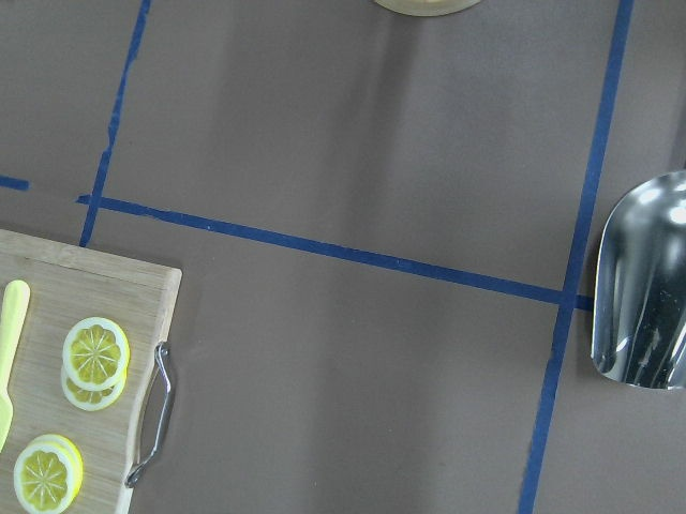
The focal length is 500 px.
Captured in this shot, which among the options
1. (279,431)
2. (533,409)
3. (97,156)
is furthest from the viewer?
(97,156)

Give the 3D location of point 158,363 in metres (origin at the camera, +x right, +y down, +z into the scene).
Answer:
(-0.152, 0.088, 0.403)

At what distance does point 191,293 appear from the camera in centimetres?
41.7

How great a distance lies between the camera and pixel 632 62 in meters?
0.369

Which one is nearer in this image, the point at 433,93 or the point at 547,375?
the point at 547,375

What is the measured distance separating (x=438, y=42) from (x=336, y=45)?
0.277 feet

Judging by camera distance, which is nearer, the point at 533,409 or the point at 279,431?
the point at 533,409

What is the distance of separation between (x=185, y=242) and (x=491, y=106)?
10.74 inches

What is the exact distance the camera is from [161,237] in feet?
1.399

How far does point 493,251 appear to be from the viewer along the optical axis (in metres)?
0.375

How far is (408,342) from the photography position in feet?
1.248

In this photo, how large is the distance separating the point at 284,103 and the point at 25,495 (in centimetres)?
38.7

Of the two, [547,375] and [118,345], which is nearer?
[547,375]

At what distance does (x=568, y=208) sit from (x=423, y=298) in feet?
0.413

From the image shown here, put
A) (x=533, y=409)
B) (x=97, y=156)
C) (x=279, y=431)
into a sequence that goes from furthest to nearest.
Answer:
(x=97, y=156), (x=279, y=431), (x=533, y=409)

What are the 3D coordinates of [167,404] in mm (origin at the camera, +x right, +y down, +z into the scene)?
(-145, 123, 408)

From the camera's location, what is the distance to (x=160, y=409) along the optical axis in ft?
1.341

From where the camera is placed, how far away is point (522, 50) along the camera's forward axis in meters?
0.385

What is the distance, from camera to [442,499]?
36.5 cm

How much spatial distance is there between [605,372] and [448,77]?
0.815 ft

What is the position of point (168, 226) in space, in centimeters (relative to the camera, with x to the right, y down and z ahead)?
(-15.1, -2.5, 42.6)

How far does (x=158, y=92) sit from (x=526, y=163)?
0.320m

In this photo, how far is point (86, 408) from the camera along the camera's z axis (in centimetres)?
40.2
